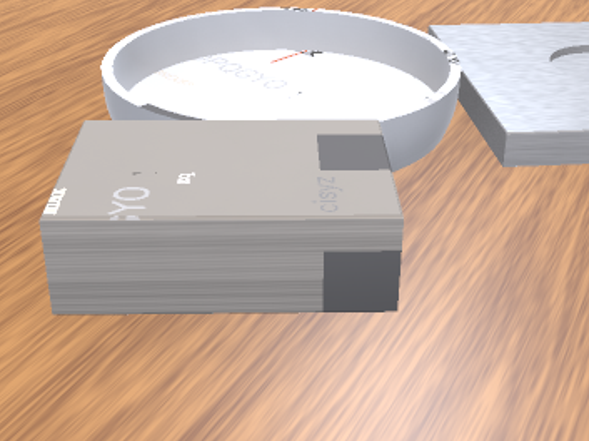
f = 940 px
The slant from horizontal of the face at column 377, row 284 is 90°.
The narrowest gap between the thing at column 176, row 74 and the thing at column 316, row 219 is 0.7 cm.
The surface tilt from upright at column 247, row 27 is 4°.
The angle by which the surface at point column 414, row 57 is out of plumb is 6°.
